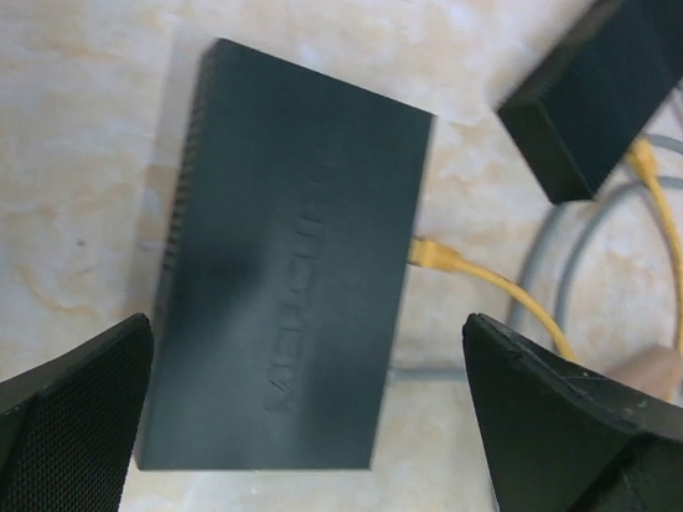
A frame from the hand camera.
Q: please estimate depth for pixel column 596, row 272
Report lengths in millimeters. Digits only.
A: 335
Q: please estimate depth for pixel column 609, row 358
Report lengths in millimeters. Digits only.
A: 347
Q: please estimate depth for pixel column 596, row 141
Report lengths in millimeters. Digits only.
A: 285
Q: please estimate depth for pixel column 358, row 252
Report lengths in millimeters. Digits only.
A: 223
